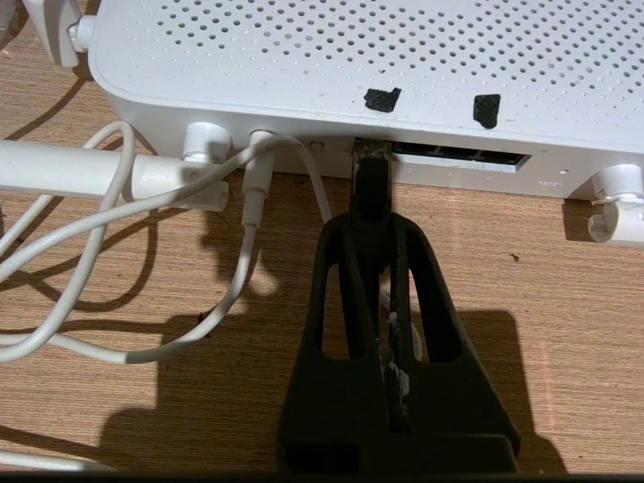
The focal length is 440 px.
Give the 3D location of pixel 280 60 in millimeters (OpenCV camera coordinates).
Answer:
(-12, -52, 127)

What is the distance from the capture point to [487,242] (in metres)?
0.151

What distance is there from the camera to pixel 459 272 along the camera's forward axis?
0.146 meters

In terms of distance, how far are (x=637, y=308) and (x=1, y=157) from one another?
20.5 cm

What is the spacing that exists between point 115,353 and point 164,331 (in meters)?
0.029

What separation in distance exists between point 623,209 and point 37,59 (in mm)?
209

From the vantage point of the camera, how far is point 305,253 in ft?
0.476

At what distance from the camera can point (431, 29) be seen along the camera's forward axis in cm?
13.2

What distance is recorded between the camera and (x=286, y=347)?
0.134 metres

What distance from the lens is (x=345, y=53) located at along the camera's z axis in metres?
0.128

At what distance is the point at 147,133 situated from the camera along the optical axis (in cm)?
13.9

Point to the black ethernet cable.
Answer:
(369, 191)

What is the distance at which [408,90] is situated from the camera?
0.126 meters

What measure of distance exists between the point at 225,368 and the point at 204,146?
0.217ft

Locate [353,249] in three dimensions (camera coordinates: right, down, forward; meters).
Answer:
(0.008, 0.002, 0.112)
